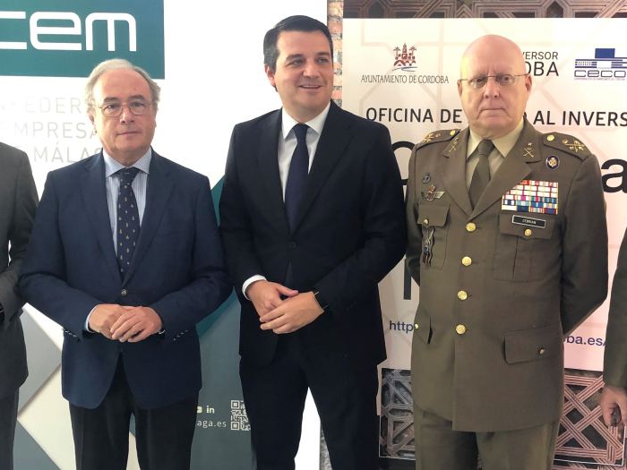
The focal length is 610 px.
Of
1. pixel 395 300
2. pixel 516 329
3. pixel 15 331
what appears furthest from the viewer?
pixel 395 300

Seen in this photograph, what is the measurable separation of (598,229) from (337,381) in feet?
3.46

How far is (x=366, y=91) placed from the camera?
289cm

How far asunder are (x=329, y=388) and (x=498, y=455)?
64 cm

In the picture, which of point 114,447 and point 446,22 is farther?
point 446,22

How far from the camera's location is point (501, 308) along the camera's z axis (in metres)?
1.95

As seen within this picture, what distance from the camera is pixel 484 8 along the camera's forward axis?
9.04 feet

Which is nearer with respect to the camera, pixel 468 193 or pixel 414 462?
pixel 468 193

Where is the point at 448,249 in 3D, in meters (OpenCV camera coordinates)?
(0.46, 0.05, 2.03)

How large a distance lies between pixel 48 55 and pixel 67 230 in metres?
1.42

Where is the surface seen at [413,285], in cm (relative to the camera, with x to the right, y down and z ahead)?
(49, 24, 295)

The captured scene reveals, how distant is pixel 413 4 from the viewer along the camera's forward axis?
111 inches

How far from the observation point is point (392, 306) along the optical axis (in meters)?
2.97

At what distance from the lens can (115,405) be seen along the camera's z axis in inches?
87.9

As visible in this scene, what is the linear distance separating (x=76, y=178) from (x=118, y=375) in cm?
73

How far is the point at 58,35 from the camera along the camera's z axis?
3.19 metres

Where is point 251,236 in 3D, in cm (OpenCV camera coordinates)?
(-24, 1, 236)

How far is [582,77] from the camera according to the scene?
105 inches

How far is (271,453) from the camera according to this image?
235 centimetres

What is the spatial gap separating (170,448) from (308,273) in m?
0.82

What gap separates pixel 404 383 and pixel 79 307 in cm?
164

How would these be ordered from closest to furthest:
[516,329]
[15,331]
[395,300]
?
[516,329] < [15,331] < [395,300]
